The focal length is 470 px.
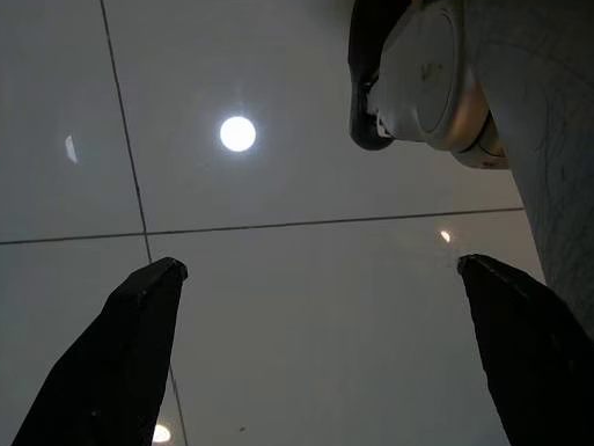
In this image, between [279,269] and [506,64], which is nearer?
[506,64]

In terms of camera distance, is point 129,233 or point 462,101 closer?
point 462,101

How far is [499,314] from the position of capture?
0.094 meters

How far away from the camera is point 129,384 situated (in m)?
0.076

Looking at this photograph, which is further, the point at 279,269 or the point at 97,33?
the point at 279,269

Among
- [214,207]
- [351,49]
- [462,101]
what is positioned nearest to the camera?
[462,101]

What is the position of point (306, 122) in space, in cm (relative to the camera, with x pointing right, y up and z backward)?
(1.2, 13.3, -61.2)

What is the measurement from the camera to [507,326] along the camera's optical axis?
0.090 metres

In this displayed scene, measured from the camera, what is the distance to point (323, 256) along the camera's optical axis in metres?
0.678

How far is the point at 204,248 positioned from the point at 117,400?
0.610 m

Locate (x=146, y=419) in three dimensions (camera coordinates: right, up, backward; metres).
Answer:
(-0.027, -0.035, -0.084)

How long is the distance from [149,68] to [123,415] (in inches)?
22.86

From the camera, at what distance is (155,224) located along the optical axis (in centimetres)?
65.9

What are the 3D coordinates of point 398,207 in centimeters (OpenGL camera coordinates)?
(14.1, 2.2, -65.0)

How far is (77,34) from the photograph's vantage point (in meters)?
0.567

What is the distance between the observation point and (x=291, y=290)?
2.287ft

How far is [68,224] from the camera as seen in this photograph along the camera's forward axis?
2.156 ft

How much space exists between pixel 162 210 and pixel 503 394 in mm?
605

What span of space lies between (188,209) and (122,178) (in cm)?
9.8

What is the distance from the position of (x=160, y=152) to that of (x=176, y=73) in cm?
10.6

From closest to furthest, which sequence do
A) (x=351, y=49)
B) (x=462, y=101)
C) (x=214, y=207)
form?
(x=462, y=101), (x=351, y=49), (x=214, y=207)

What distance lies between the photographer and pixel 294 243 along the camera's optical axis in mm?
671

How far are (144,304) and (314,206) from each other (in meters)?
0.573
